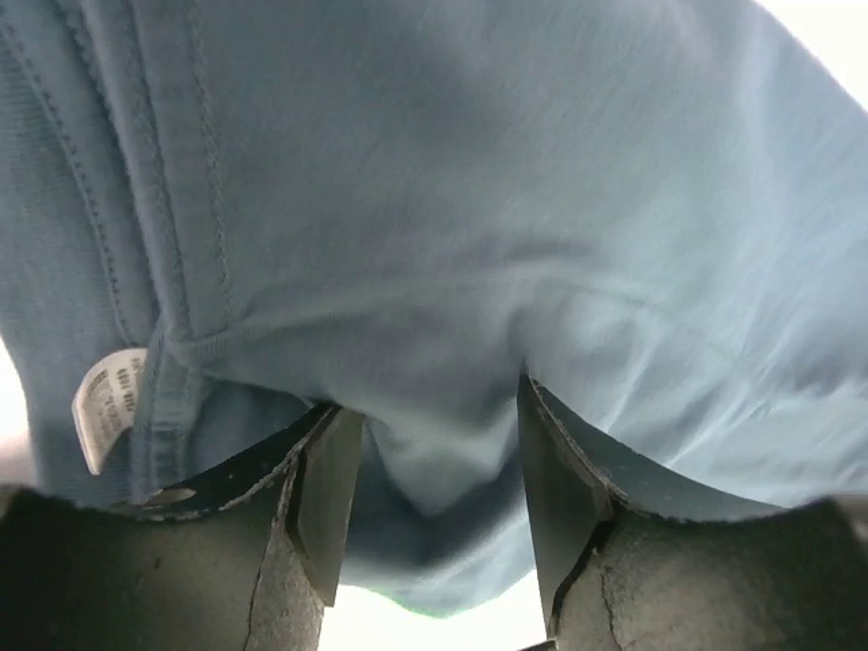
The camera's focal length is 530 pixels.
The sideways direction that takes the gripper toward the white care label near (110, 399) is left.
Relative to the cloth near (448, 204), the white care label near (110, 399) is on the left in the image.
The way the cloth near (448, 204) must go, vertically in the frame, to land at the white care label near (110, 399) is down.
